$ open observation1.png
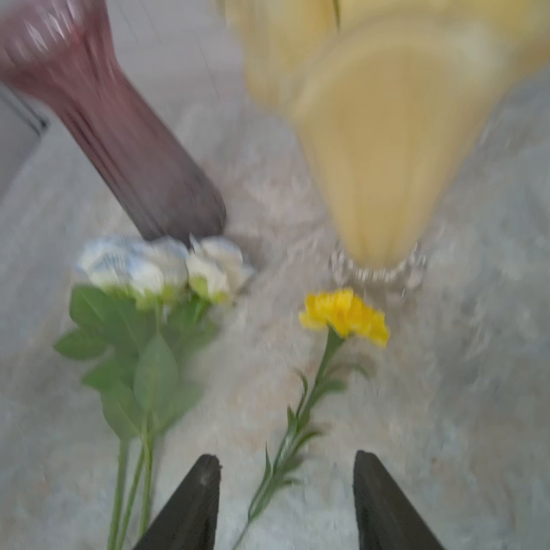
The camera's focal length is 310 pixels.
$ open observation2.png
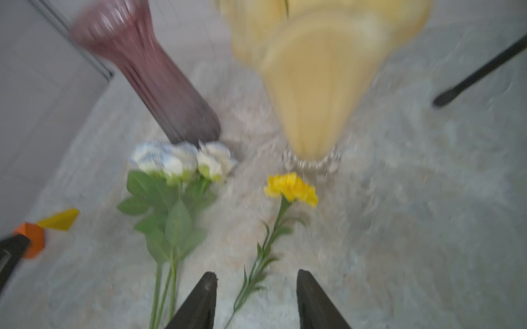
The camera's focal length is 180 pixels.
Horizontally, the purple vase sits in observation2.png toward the left.
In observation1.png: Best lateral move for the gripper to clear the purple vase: right.
